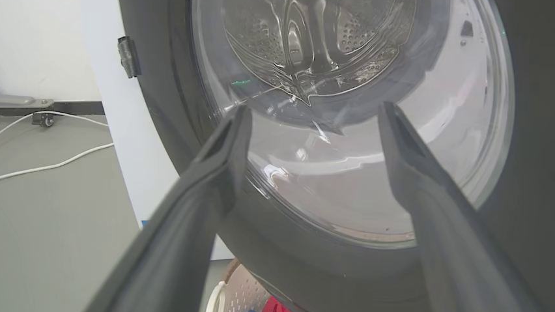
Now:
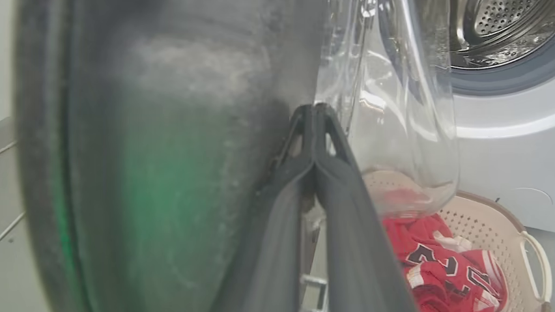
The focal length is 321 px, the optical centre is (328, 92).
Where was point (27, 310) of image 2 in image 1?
out of view
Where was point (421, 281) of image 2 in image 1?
out of view
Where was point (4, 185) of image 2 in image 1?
out of view
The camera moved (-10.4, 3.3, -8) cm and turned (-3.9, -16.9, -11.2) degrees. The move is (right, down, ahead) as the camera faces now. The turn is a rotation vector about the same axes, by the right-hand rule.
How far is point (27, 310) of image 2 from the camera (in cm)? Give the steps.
In image 1: out of view, so can't triangulate
Depth ≈ 49.5 cm
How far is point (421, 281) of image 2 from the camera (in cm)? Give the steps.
In image 1: out of view, so can't triangulate
Depth ≈ 45.6 cm
